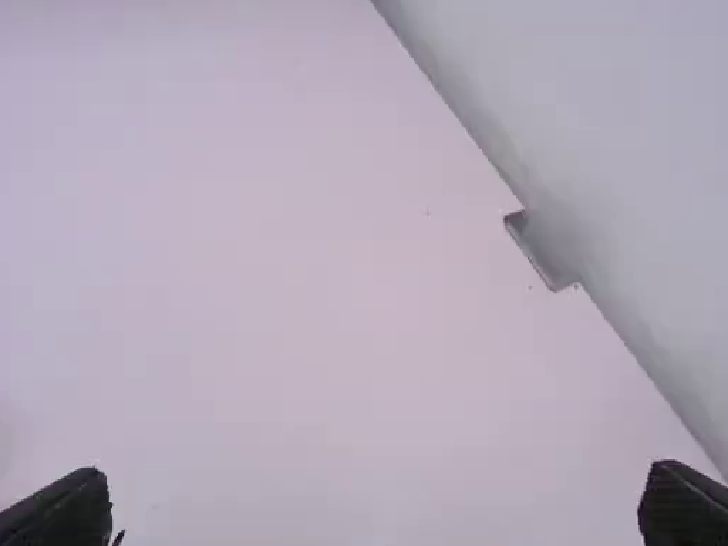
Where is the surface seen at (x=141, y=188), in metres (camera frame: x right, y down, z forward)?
(-0.119, -0.045, 0.303)

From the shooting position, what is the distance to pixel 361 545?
0.247 meters

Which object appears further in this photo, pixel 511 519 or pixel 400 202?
pixel 400 202

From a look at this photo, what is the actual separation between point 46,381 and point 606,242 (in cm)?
35.6

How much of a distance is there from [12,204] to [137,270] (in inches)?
2.61

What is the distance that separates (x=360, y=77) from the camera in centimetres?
42.7

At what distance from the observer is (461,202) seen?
1.299 feet

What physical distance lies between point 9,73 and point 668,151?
0.389 meters

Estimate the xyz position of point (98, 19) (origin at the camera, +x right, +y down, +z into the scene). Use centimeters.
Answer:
(-16.6, -15.9, 35.6)

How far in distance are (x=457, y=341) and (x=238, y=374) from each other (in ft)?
0.430

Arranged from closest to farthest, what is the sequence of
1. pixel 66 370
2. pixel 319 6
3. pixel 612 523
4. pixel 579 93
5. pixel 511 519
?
1. pixel 66 370
2. pixel 511 519
3. pixel 612 523
4. pixel 579 93
5. pixel 319 6

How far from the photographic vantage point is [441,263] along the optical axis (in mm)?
357

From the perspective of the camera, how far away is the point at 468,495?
0.917 ft

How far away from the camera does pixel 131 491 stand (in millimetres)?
225

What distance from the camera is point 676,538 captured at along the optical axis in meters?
0.082

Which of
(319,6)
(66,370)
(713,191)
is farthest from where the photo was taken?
(319,6)

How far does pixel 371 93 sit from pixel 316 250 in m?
0.160

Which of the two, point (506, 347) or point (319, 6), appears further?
point (319, 6)

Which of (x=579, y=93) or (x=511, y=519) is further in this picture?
(x=579, y=93)

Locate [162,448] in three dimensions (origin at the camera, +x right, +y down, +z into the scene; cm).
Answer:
(-8.6, 7.5, 23.8)

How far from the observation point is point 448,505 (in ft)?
0.894

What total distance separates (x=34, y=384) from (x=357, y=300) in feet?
0.531

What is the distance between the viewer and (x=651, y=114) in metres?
0.351
